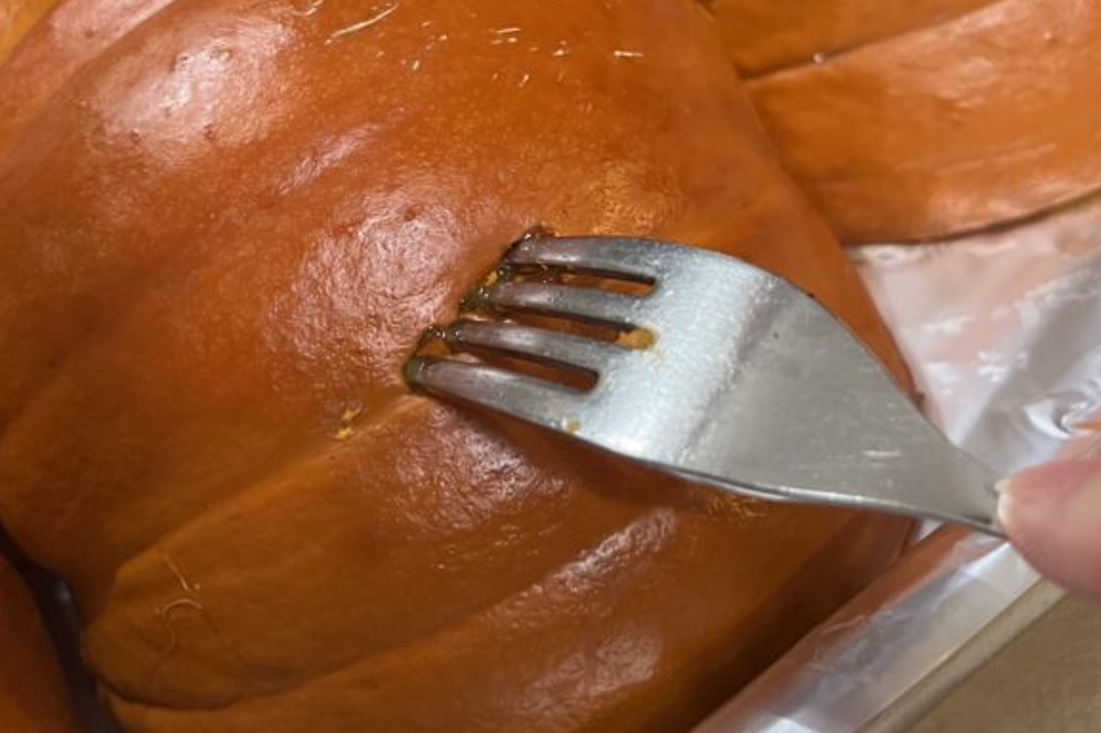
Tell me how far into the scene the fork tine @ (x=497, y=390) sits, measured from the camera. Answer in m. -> 0.394
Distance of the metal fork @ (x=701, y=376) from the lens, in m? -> 0.393
